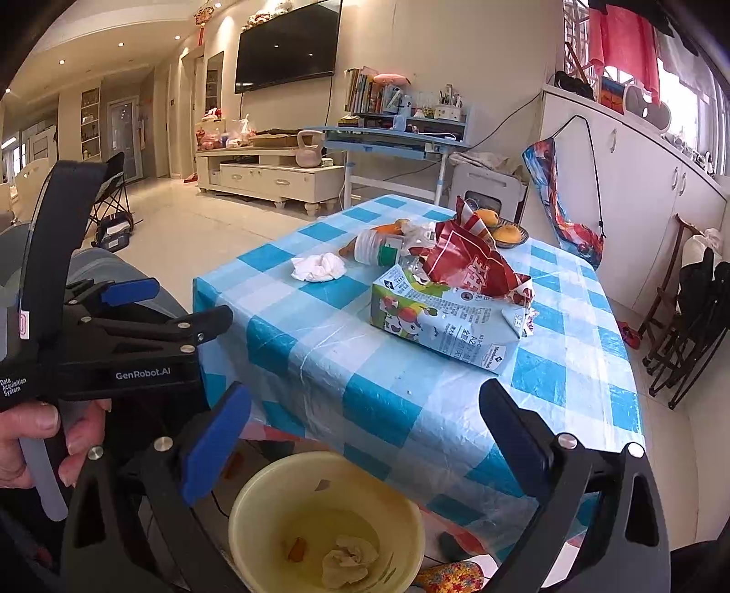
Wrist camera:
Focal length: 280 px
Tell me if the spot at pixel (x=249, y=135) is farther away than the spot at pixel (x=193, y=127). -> Nope
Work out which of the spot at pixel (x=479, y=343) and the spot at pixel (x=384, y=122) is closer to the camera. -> The spot at pixel (x=479, y=343)
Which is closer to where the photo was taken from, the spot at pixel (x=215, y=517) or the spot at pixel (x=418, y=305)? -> The spot at pixel (x=418, y=305)
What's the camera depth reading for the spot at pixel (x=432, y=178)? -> 1.48 metres
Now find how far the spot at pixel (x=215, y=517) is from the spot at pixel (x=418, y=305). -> 0.56 metres
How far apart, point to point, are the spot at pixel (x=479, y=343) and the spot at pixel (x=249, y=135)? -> 2.43 metres
